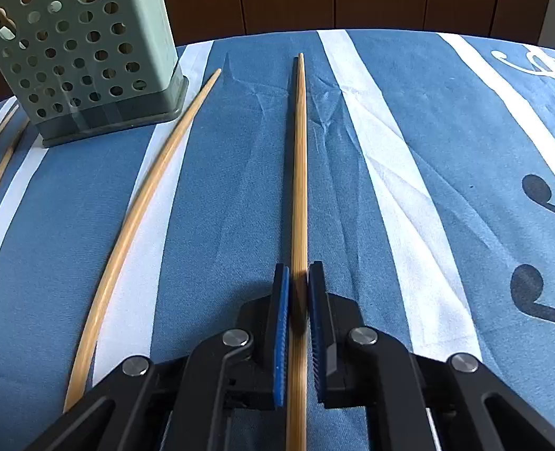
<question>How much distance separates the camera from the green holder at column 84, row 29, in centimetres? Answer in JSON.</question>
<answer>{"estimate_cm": 14.5}</answer>
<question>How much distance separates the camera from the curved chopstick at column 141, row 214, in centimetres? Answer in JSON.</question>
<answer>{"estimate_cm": 16.2}</answer>
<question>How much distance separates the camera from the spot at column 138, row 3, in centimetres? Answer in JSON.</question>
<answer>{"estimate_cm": 14.0}</answer>
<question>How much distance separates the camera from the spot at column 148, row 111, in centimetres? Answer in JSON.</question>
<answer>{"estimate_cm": 20.6}</answer>
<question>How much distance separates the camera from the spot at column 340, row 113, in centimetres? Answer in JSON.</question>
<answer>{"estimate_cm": 19.8}</answer>
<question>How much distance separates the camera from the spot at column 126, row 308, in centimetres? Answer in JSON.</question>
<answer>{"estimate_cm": 13.4}</answer>
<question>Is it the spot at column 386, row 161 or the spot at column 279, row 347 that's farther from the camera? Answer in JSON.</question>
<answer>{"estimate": "spot at column 386, row 161"}</answer>
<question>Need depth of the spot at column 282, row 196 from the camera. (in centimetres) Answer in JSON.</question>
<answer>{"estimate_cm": 16.2}</answer>
